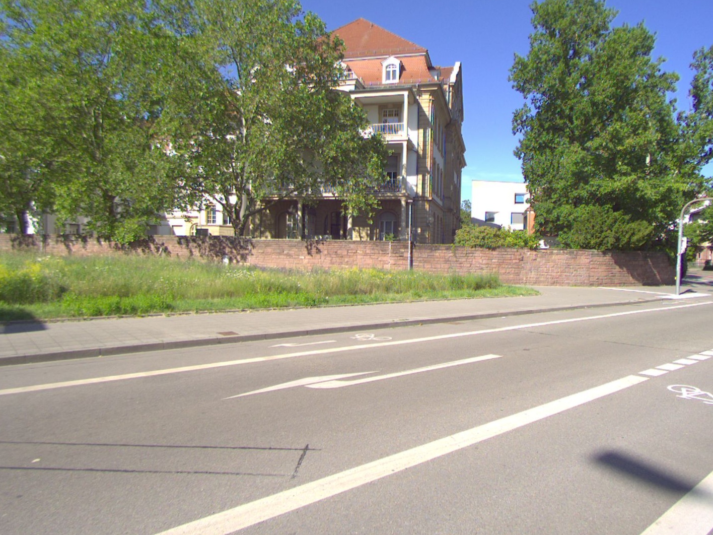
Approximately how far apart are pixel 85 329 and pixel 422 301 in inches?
408

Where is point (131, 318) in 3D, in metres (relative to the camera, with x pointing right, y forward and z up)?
(-4.86, 10.84, -1.06)

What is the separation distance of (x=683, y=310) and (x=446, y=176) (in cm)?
3713

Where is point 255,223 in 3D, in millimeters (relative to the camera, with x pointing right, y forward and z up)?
(-9331, 46349, 3911)

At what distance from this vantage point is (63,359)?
7635 mm

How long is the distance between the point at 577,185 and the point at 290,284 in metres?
26.0

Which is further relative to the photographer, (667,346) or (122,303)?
(122,303)

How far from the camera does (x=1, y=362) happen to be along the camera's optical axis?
720 cm

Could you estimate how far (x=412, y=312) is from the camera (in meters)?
13.8

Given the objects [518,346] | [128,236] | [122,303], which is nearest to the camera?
[518,346]

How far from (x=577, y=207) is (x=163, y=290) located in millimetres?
28717

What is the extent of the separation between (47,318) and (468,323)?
9.43 meters

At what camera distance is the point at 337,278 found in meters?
17.9

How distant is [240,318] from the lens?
37.7ft

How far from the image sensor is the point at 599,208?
1290 inches

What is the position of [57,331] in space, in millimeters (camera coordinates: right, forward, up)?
(-5422, 9110, -1109)

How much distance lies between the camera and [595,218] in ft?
104

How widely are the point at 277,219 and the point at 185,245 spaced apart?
1311 cm

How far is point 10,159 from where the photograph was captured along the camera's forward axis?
3600 cm

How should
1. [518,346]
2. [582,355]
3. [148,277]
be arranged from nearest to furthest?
[582,355]
[518,346]
[148,277]

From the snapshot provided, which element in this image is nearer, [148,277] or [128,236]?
[148,277]

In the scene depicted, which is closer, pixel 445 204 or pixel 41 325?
pixel 41 325

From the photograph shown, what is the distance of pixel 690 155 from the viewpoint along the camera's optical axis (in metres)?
33.8
